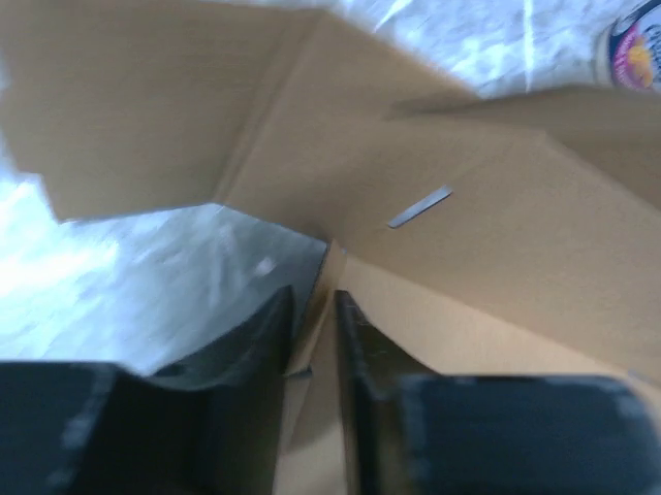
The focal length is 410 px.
- Between the surface at 356,319 and the surface at 511,308, what's the distance, in mm? Return JSON.
- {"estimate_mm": 101}
- Between the surface at 514,84 and the surface at 283,169, what's the distance, in mm? Return JSON.
- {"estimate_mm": 148}
- Between the surface at 62,91 and the surface at 203,415, what's the distance, in mm? Return JSON.
- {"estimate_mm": 78}
- what depth is the surface at 514,84 at
Give it in mm. Return JSON.
- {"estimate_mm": 207}
- How much farther from the viewer is the surface at 212,185 than the surface at 62,91, in mm? Return JSON.
- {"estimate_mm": 44}
- Is the surface at 511,308 in front of the surface at 356,319, as seen from the camera? Return JSON.
- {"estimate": false}
- The surface at 203,415 is how far from the camera, in mm? Return JSON.
- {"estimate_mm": 67}
- In this picture, how far from the camera is the surface at 283,169, in mm? Return JSON.
- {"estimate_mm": 130}
